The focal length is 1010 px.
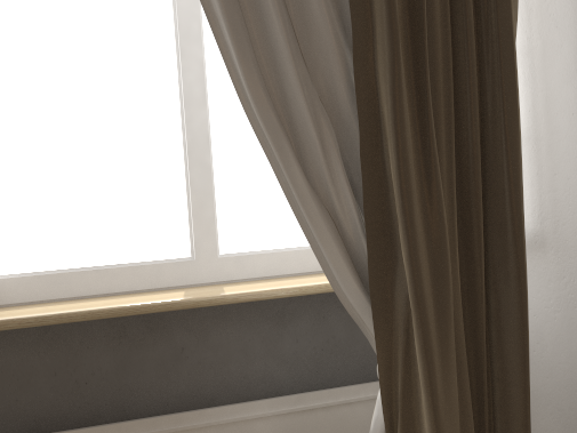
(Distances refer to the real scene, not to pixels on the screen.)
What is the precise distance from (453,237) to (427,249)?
16 centimetres

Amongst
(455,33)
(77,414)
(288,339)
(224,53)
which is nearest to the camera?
(224,53)

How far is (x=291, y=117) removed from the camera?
260cm

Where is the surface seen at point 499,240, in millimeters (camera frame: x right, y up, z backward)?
(569, -65, -2732)

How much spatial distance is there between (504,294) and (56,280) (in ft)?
4.50

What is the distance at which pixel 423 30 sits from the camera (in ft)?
8.58

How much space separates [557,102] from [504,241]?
18.6 inches

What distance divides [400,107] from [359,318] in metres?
0.57

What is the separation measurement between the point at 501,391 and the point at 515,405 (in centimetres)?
5

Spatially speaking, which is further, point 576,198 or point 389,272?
point 576,198

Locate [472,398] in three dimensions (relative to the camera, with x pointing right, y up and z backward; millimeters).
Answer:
(502, -496, -2768)

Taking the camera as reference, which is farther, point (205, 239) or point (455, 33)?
point (205, 239)

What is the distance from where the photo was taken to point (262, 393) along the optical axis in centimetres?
331

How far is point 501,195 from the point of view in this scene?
272 centimetres

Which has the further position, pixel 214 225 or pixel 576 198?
pixel 214 225

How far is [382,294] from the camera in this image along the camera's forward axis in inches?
102

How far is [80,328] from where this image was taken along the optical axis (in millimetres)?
3073

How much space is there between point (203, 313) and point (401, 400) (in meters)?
0.86

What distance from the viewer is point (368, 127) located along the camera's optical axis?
2.59 m

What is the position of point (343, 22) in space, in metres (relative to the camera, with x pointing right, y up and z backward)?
(0.14, 0.51, -2.64)

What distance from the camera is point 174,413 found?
126 inches

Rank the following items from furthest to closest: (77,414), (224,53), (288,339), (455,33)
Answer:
(288,339) → (77,414) → (455,33) → (224,53)

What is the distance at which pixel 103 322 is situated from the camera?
10.2ft
